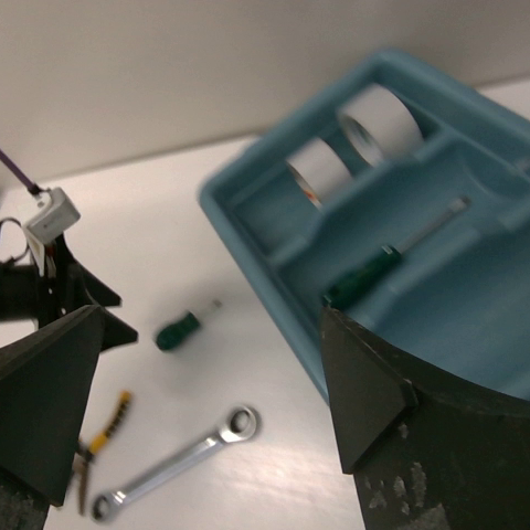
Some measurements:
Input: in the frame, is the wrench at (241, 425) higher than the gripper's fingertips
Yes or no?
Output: no
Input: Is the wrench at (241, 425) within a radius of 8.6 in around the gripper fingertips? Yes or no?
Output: no
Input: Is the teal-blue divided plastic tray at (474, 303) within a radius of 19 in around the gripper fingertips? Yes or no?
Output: yes
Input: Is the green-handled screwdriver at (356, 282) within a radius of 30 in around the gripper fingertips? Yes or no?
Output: yes
